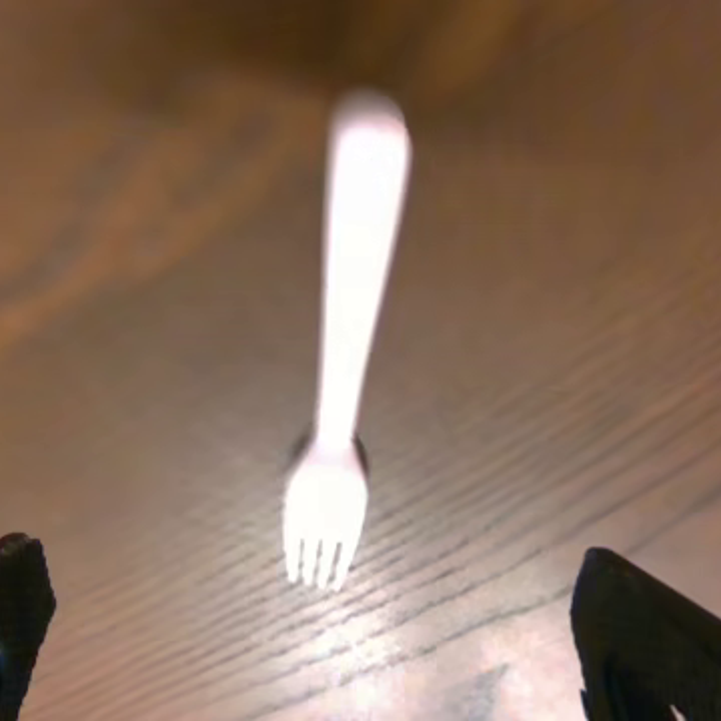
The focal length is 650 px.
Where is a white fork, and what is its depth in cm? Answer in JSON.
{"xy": [323, 507], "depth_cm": 21.8}
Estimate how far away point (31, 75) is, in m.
0.208
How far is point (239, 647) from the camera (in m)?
0.239
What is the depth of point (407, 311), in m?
0.211
